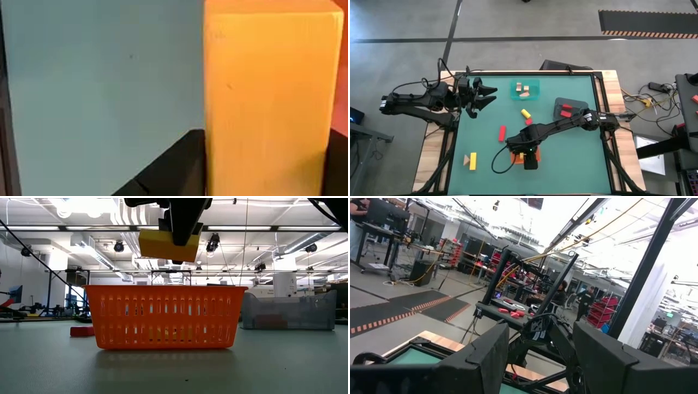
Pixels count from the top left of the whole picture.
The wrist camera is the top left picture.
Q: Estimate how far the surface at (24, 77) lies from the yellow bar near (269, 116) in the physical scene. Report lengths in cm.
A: 20
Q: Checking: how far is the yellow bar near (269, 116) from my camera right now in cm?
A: 9
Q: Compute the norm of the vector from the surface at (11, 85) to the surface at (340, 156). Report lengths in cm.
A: 22
